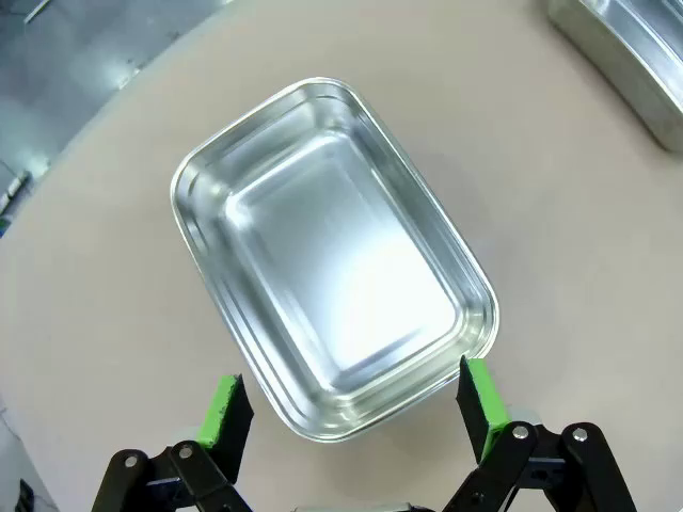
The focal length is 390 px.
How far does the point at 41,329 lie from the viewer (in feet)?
0.946

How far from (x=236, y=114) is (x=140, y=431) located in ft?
0.869

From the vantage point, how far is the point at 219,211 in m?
0.270

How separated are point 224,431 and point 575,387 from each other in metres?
0.229

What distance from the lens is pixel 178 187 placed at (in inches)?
8.65

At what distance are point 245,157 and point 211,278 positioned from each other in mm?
91

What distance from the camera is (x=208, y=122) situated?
28.7 cm

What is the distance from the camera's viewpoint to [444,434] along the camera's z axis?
231 millimetres

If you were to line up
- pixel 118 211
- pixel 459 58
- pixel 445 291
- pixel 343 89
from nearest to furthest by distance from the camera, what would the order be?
pixel 343 89 → pixel 445 291 → pixel 459 58 → pixel 118 211

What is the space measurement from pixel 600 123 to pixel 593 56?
0.063 metres

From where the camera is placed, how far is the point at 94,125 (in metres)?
0.310

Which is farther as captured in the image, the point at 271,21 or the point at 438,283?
the point at 271,21

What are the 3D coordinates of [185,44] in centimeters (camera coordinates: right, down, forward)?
(-14.7, -20.5, 30.4)

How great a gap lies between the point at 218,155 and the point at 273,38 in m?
0.136

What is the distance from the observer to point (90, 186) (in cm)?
29.8

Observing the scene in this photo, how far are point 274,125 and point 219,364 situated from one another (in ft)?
0.551

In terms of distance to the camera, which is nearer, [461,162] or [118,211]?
[461,162]

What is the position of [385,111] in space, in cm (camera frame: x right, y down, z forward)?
(3.2, -10.9, 26.7)

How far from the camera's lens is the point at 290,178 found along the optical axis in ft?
0.883

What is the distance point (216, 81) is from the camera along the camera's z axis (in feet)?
0.957

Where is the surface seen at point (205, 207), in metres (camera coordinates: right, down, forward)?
(-0.095, -0.038, 0.256)

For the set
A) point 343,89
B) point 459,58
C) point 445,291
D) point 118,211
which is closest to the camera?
point 343,89
